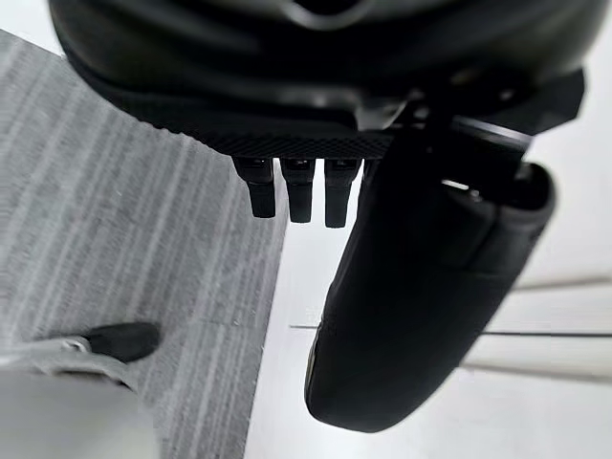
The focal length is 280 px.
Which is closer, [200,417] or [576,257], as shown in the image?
[576,257]

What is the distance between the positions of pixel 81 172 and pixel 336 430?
0.592 meters

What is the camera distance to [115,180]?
0.530 metres

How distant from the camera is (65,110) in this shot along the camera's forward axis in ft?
1.650

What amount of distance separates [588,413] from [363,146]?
0.783 feet

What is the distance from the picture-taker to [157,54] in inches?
1.68

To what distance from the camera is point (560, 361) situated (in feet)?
0.657

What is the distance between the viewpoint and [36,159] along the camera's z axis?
1.545 feet

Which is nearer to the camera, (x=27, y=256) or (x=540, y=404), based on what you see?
(x=540, y=404)

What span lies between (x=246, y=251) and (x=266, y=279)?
82mm

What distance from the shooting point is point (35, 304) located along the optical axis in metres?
0.440

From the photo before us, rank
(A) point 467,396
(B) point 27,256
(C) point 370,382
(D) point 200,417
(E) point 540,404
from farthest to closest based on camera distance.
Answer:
(D) point 200,417
(B) point 27,256
(A) point 467,396
(E) point 540,404
(C) point 370,382

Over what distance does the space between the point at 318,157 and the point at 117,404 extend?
0.778ft

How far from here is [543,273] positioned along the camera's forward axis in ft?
0.726

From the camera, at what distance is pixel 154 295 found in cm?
54.0

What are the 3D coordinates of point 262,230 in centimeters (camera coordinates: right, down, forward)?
(-13.9, -3.1, 68.5)

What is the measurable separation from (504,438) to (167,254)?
1.887 ft

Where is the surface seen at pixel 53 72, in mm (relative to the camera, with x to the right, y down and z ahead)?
(-483, -309, 502)

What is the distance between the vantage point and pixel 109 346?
471 millimetres

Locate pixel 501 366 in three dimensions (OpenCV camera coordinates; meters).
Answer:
(0.146, 0.099, 0.231)

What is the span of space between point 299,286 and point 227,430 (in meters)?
0.315

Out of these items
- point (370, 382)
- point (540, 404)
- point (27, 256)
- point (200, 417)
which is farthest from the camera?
point (200, 417)
